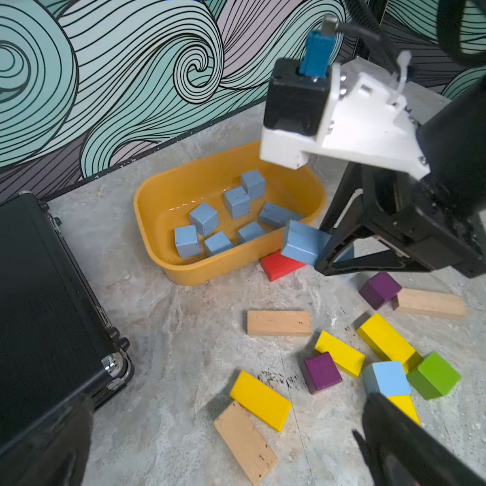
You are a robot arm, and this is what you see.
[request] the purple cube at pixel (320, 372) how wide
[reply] A grasp on the purple cube at pixel (320, 372) requires a jaw opening of about 3.5 centimetres.
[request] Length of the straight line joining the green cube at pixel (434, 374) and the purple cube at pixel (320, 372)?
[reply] A straight line from the green cube at pixel (434, 374) to the purple cube at pixel (320, 372) would be 11.3 centimetres long.
